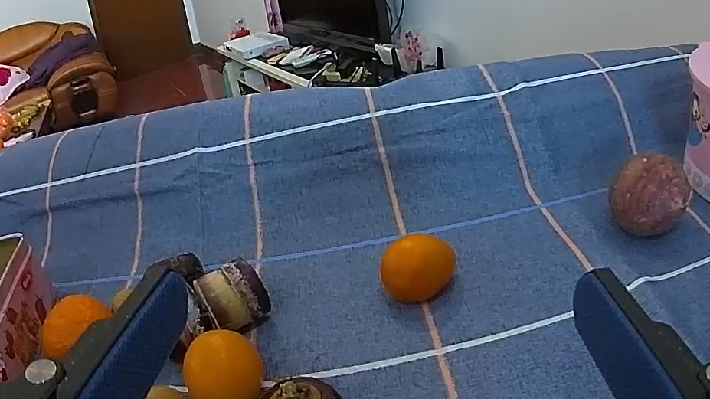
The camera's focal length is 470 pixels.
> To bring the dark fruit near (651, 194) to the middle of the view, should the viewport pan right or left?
right
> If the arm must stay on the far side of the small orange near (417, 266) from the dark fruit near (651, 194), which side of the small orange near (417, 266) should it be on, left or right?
left
